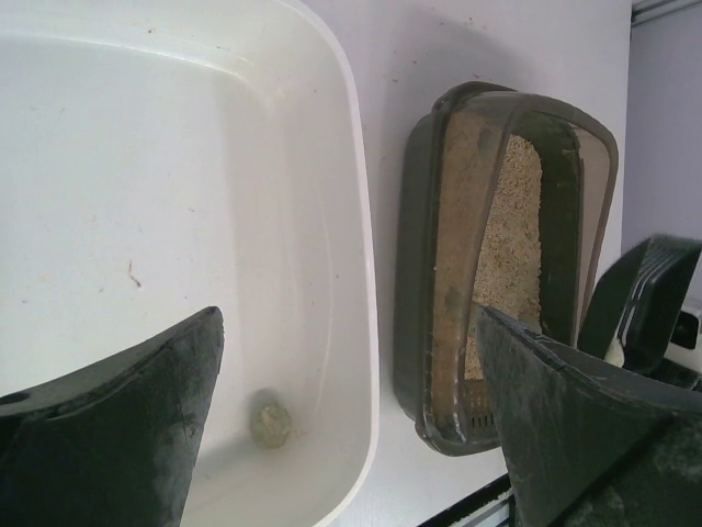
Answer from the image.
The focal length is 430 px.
- Is the horizontal gap from the white plastic tray at (183, 170) to the left edge bigger than half the image width? Answer in JSON.
- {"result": "no"}
- Should a rope on the white plastic tray at (183, 170) be pulled leftwards to centre it in the frame? Answer in JSON.
- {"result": "no"}
